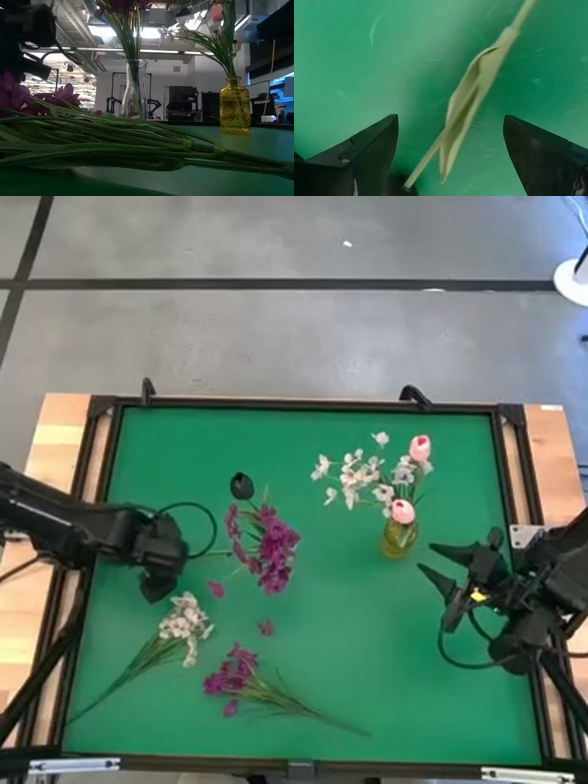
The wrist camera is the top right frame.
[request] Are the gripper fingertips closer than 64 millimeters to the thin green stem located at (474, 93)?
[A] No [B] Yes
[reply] B
